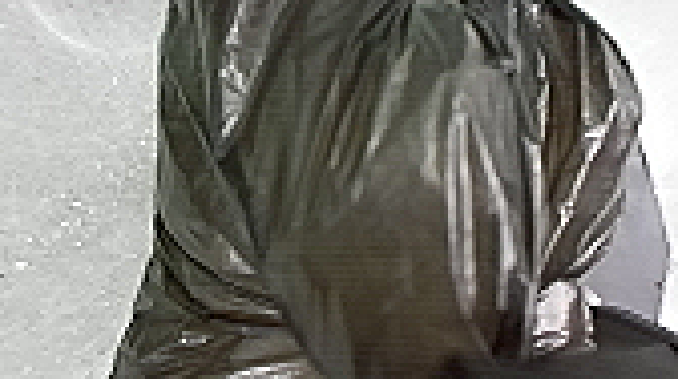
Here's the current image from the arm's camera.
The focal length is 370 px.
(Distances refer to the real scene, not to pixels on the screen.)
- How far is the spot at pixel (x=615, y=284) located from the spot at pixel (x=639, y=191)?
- That's roughly 15.0 cm.
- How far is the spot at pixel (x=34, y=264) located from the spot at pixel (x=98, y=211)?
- That's roughly 10.4 cm.
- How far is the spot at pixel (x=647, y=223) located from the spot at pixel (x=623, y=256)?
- That's roughly 7.1 cm.
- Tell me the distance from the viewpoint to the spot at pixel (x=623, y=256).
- The camera is 52.7 cm from the spot at pixel (x=623, y=256).
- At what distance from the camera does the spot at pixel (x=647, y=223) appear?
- Looks like 54.6 cm.
